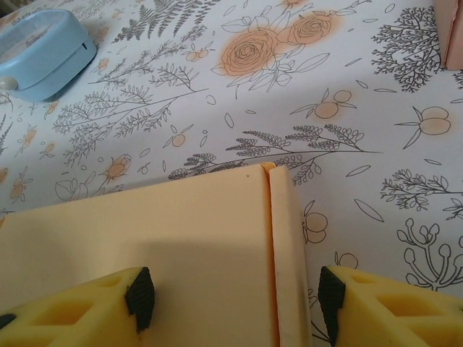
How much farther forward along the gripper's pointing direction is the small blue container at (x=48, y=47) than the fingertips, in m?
0.194

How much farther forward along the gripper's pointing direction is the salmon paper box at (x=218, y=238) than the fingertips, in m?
0.010

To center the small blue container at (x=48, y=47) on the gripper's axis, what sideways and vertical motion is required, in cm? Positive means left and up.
[15.8, 6.8]

